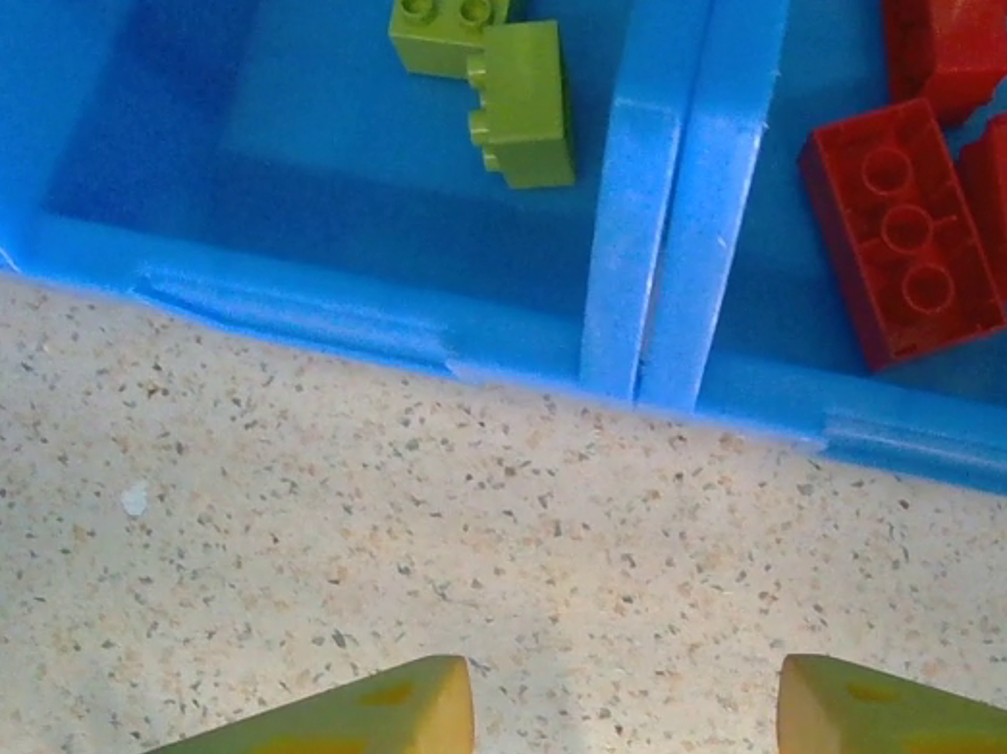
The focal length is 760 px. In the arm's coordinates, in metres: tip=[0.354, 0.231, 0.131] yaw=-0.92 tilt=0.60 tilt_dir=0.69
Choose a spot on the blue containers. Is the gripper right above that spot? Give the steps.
Blue containers: at (668, 234)
Going straight down, the gripper lands at: (632, 601)
Error right in the image ≈ 0.007 m
Error up in the image ≈ 0.067 m
Image right, in the arm's axes = (cos(yaw), sin(yaw)) = (cos(-0.92), sin(-0.92)) = (0.606, -0.796)
Image up, in the arm's axes = (-sin(yaw), cos(yaw)) = (0.796, 0.606)
Move = error right × image right + error up × image up = 0.007 × (0.606, -0.796) + 0.067 × (0.796, 0.606) = (0.058, 0.035) m
Target = tip + move = (0.354, 0.231) + (0.058, 0.035) = (0.412, 0.266) m
Length of the move = √(0.058² + 0.035²) = 0.068 m
Lined up (within 0.02 m)? 0.068 ≥ 0.02, so no
